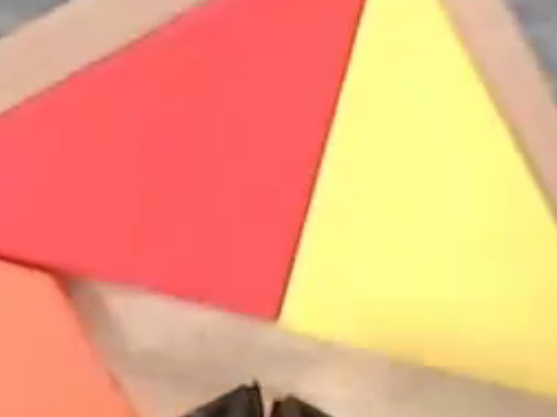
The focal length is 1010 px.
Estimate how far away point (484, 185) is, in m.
0.169
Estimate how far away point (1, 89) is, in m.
0.156
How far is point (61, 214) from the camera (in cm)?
15.9
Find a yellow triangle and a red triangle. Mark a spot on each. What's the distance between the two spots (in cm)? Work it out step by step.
Yellow triangle: at (438, 260), depth ≈ 16.9 cm
Red triangle: at (156, 171), depth ≈ 16.0 cm
Gap across the image ≈ 4.8 cm
Depth gap = 16.9 - 16.0 = 0.9 cm
Straight-line distance = √(gap across the image² + depth gap²) = √(4.8² + 0.9²) = 4.9 cm
